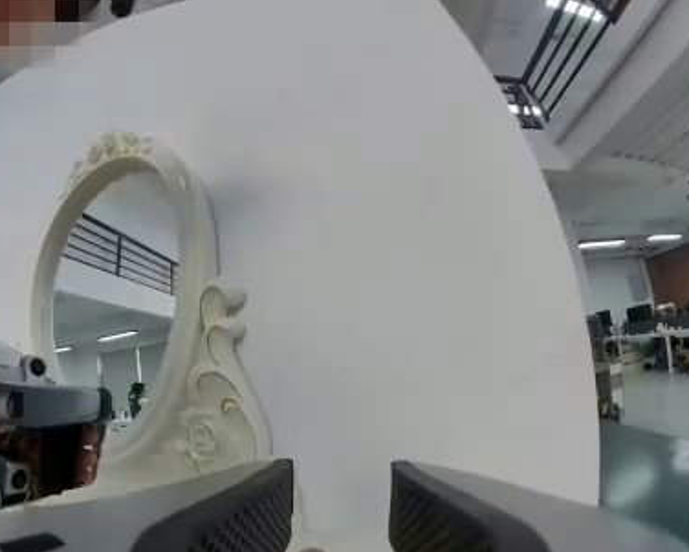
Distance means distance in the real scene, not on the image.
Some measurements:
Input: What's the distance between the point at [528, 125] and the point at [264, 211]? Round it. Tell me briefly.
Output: ~324 centimeters
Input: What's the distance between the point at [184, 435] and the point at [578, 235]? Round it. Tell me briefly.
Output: ~543 centimeters
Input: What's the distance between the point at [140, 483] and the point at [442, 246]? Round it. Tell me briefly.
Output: ~68 centimeters
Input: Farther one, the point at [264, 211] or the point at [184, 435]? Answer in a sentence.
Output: The point at [264, 211] is further.
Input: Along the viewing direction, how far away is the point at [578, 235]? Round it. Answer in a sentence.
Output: That's 383 centimeters.
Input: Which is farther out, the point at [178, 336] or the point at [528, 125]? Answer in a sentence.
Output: The point at [528, 125] is further away.
